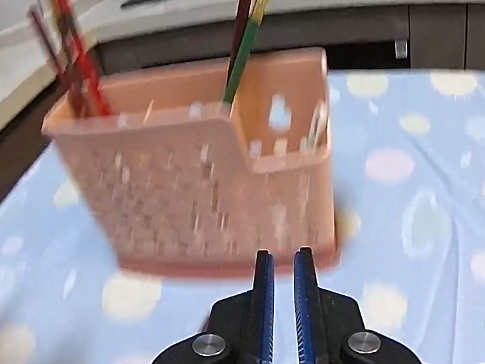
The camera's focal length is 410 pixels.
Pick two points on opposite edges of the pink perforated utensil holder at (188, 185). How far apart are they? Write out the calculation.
Physical span ≈ 15.7 cm
Edges: (181, 65), (202, 276)
Span in the image = sqrt((202 - 181)^2 + (276 - 65)^2) = 212 px
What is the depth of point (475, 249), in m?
0.287
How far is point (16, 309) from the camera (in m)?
0.294
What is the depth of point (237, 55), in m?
0.249
